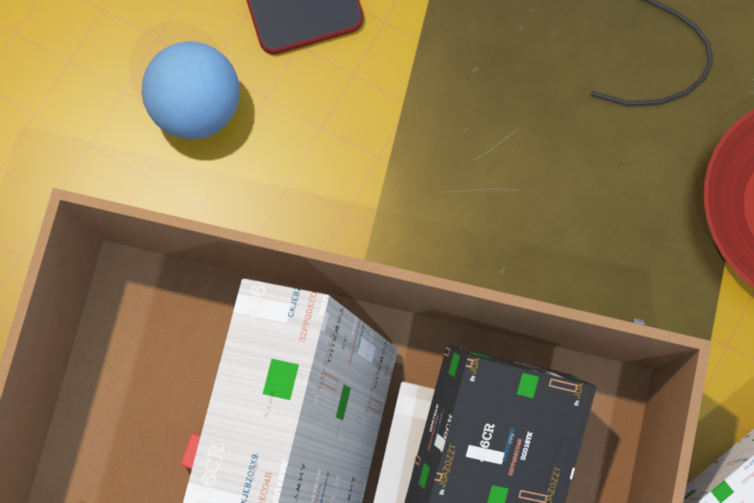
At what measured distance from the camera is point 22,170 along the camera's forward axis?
827 mm

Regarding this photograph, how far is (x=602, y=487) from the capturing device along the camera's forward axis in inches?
30.81

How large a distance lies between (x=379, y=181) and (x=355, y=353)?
0.17 metres

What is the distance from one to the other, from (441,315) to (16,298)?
29.3 cm

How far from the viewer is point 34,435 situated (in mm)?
758

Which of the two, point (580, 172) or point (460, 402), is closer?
point (460, 402)

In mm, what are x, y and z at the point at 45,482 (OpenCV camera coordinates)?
(-220, 153, 781)

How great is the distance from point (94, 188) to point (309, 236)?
155 mm

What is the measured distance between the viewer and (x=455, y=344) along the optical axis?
31.53 inches

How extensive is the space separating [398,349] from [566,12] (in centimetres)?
27.5

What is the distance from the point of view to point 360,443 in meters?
0.74

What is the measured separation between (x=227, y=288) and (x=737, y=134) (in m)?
0.37

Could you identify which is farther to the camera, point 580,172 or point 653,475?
point 580,172

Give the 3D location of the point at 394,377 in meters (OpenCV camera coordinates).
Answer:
(0.012, 0.086, 0.796)

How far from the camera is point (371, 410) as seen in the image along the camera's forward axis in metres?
0.75

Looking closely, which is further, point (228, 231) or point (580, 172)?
point (580, 172)

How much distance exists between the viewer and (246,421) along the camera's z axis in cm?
62.5

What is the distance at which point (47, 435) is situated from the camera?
2.582 feet

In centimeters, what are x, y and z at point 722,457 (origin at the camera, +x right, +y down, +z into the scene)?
(23.1, 13.7, 78.2)

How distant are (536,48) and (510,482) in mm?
322

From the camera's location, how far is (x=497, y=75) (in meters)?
0.84
